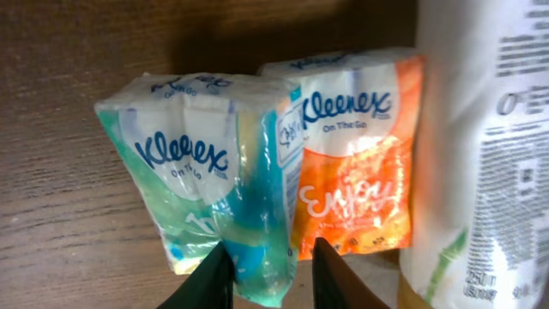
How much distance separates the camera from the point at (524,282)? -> Roughly 93 mm.
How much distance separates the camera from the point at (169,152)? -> Roughly 73 mm.
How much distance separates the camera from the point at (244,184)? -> Roughly 70 mm.
